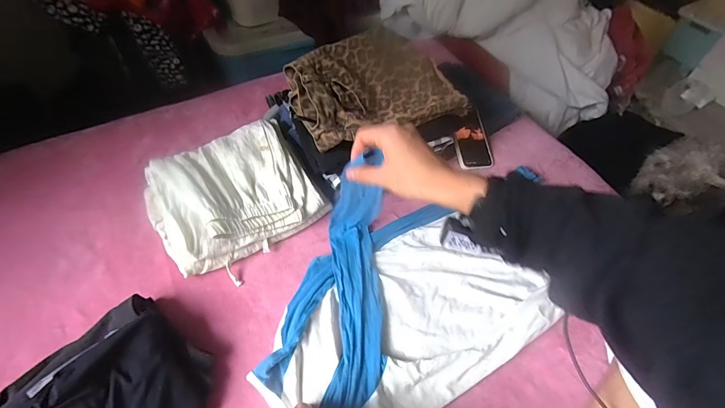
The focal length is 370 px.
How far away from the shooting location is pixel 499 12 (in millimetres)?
1214

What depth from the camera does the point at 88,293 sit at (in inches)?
23.12

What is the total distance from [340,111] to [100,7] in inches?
33.02

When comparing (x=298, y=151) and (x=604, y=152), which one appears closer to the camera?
(x=298, y=151)

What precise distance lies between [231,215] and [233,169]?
0.328 feet

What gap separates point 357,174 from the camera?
1.353 feet

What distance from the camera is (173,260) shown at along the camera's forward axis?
0.614 metres

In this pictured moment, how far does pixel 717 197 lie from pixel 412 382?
1.288 metres

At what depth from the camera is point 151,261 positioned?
0.625m

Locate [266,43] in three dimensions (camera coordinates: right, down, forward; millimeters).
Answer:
(-290, -488, 1106)

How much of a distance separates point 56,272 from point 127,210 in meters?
0.148

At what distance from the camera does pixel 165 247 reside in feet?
2.064

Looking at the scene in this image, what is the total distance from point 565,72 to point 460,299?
0.974 metres

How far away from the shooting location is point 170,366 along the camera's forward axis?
0.486m

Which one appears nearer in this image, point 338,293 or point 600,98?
point 338,293

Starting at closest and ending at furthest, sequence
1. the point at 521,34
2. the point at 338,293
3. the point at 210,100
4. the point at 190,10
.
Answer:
the point at 338,293 → the point at 210,100 → the point at 190,10 → the point at 521,34

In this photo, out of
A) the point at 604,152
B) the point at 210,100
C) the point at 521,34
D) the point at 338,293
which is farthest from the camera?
the point at 604,152

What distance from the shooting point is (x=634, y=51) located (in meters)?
1.351

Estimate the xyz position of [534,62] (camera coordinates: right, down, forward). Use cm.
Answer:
(58.0, -47.6, 122.9)

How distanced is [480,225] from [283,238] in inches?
16.00

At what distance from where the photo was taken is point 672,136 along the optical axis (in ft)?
4.669

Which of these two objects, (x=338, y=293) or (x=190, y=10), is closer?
(x=338, y=293)

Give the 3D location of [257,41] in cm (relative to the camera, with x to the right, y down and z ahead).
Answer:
(-31.3, -48.6, 109.3)
